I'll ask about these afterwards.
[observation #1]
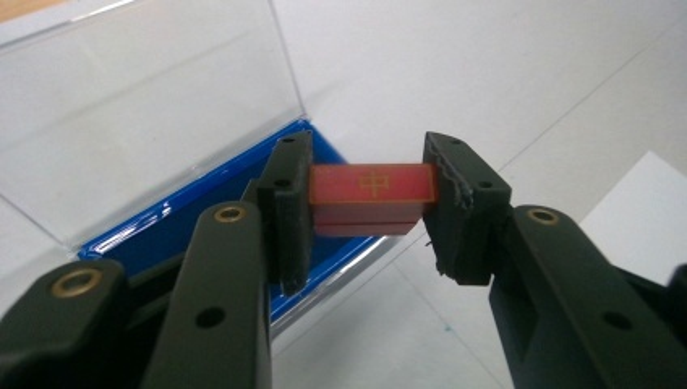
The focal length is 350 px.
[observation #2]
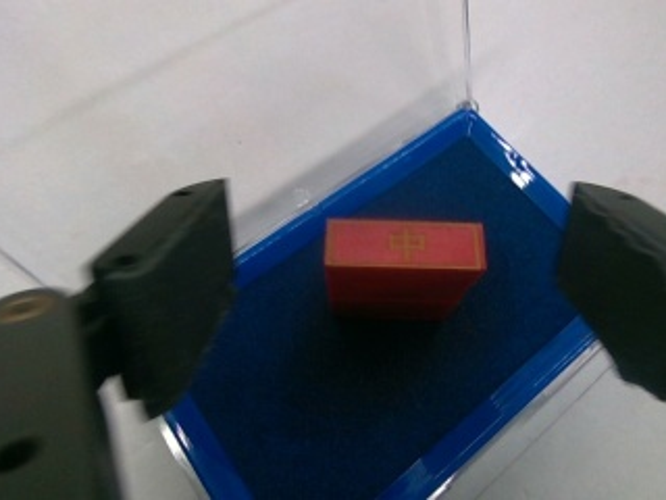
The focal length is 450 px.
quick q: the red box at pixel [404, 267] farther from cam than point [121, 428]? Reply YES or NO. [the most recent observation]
NO.
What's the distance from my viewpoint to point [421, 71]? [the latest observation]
18.1 centimeters.
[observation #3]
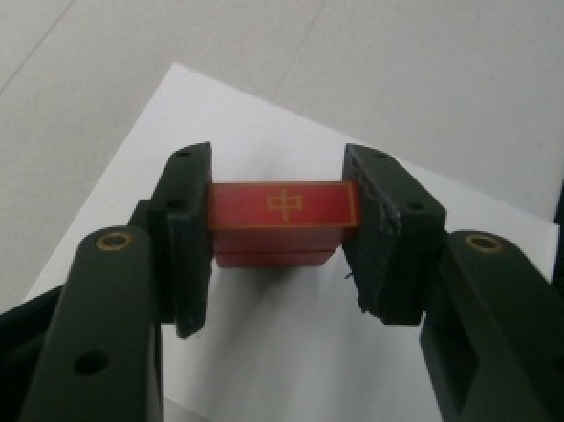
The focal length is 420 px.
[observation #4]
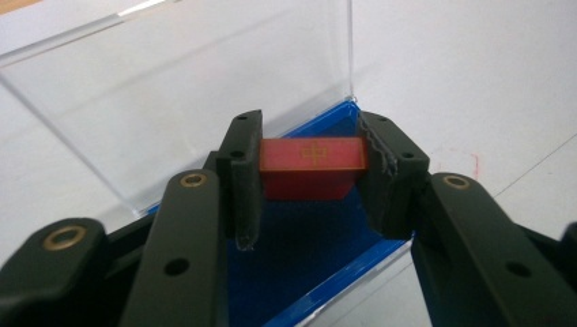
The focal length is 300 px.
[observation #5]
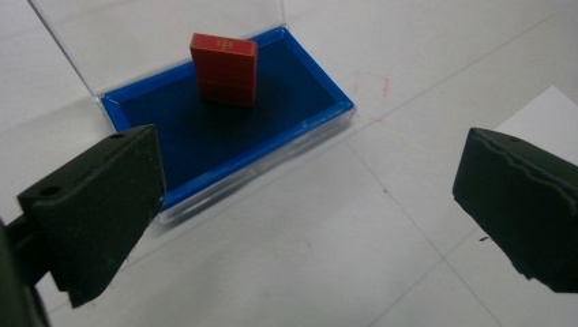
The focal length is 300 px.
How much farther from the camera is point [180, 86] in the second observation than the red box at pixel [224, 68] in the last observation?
2.6 centimeters.
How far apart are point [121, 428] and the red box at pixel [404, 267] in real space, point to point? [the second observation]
9.9 centimeters.
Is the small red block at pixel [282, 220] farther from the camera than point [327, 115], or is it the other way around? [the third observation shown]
Point [327, 115].
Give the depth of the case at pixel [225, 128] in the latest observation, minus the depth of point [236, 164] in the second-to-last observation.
9.4 centimeters.
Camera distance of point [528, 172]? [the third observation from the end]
15.8 centimeters.
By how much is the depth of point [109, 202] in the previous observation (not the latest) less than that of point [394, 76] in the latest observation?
6.4 centimeters.
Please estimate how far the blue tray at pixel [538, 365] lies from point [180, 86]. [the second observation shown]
16.3 centimeters.
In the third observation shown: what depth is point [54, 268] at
12.7 centimeters.
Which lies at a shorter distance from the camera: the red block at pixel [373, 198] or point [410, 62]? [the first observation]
The red block at pixel [373, 198].
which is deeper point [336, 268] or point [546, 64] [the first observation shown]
Point [546, 64].
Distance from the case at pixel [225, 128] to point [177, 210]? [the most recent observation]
5.3 centimeters.
